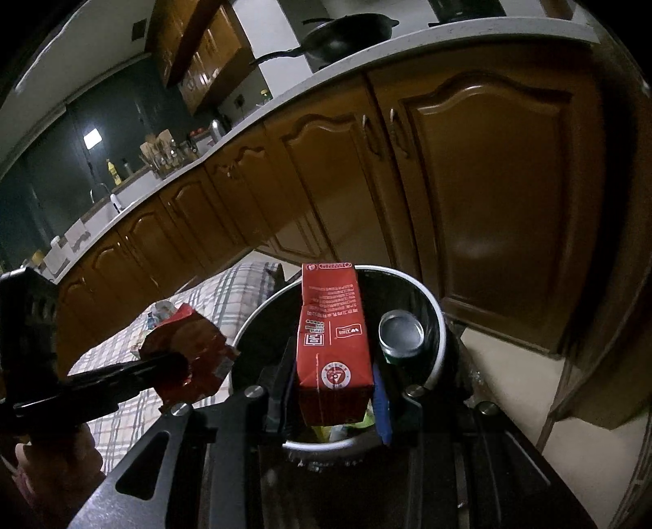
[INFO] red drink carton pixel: (332, 326)
